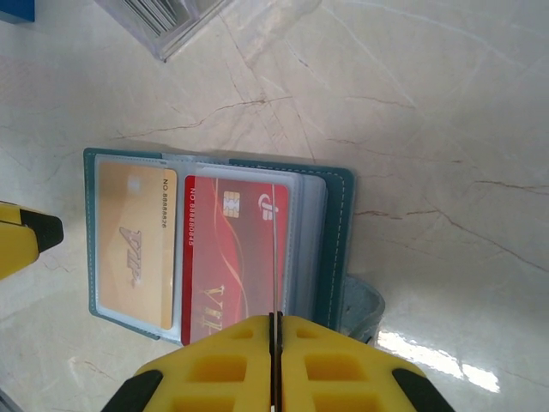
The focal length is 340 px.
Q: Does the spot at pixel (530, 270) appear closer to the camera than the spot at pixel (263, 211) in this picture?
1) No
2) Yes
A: 2
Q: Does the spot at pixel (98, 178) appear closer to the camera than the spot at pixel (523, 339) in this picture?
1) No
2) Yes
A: 1
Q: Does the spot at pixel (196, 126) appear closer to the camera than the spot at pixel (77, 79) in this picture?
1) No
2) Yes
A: 2
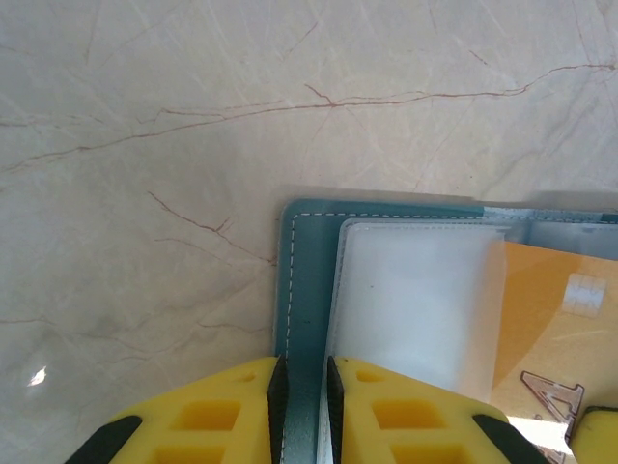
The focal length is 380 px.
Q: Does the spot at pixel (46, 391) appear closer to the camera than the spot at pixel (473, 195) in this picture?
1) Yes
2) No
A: 1
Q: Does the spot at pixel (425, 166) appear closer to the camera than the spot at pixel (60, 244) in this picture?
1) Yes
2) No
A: 2
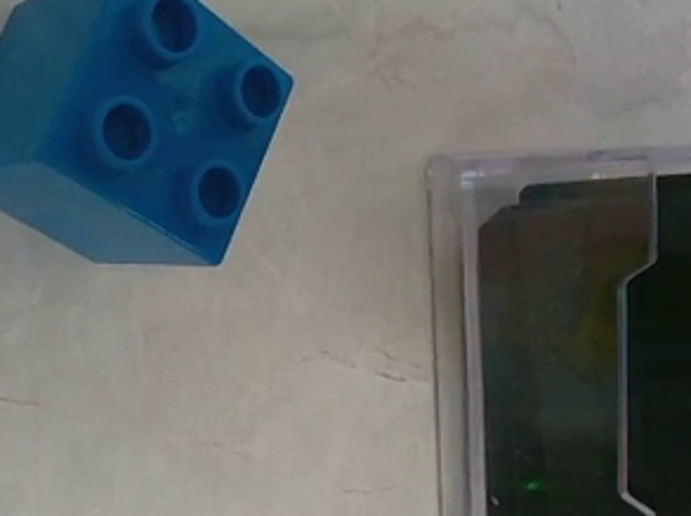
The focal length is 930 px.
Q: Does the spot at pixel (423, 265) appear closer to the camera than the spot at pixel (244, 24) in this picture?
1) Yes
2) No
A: 2
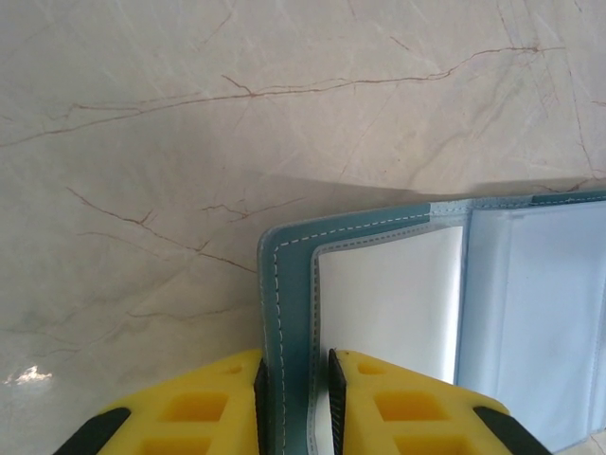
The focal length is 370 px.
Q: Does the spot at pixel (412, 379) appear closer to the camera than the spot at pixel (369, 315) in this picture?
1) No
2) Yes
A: 2
